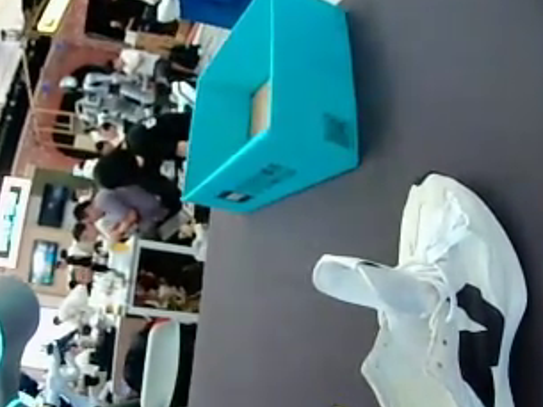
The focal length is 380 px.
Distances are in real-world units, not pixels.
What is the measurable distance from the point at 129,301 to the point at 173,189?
908 millimetres

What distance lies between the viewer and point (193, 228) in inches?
108.38

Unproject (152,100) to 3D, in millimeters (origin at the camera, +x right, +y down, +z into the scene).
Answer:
(-1375, -1296, 4286)

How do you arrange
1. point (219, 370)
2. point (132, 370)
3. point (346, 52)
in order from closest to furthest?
1. point (346, 52)
2. point (219, 370)
3. point (132, 370)

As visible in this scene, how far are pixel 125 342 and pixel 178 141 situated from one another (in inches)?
60.38

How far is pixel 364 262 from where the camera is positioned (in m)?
0.223

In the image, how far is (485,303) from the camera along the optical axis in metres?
0.247

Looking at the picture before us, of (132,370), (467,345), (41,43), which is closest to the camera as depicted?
(467,345)

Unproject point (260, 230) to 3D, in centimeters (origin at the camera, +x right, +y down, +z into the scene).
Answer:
(-2.1, 5.2, 72.8)

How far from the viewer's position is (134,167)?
1.952 m

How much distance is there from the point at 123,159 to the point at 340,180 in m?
1.590

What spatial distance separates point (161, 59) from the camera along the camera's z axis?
451.9 cm

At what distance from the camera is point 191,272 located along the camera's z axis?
2.906 meters

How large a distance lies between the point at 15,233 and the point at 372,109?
22.410 ft

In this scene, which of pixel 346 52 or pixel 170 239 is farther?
pixel 170 239

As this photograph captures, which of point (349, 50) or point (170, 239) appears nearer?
point (349, 50)

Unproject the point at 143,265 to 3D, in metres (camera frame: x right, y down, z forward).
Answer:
(-0.984, 0.470, 2.741)

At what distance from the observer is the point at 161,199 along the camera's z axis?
274.8 cm

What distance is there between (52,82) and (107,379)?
5822 millimetres

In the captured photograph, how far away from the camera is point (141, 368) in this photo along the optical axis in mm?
1350

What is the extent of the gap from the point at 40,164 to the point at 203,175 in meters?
6.507

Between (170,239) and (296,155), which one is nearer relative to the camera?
(296,155)

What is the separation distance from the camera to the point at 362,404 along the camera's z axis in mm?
385
